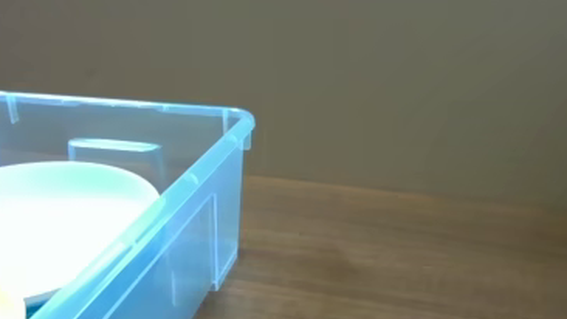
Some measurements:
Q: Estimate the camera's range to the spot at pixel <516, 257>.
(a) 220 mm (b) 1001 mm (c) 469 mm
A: c
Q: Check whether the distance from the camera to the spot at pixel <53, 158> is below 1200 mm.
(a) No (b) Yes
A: b
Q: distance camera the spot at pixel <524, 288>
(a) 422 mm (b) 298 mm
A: a
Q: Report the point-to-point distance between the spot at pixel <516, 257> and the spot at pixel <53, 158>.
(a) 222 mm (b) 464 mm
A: b
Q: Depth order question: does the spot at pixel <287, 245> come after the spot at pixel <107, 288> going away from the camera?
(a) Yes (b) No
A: a
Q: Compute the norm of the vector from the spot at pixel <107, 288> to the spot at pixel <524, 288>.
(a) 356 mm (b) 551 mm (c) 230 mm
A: a
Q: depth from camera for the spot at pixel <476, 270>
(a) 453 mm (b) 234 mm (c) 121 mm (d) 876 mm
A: a
